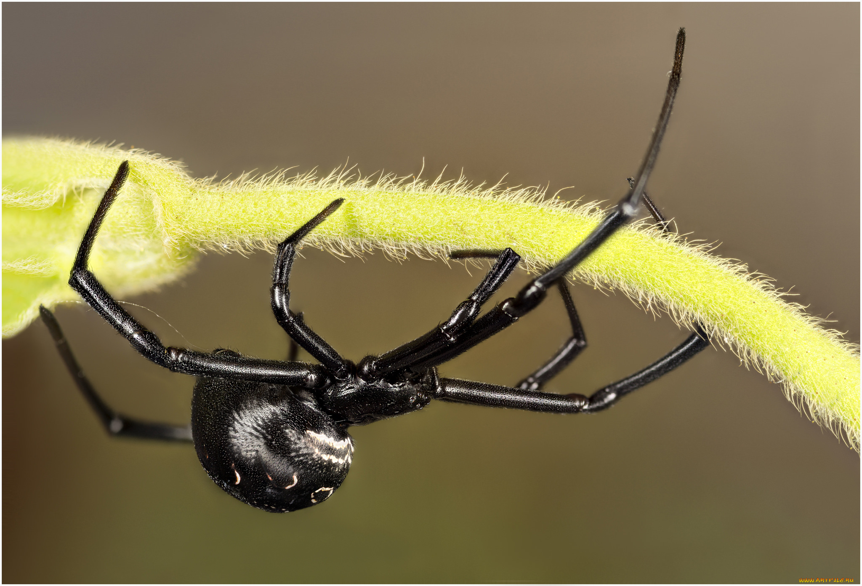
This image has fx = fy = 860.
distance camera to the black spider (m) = 0.043
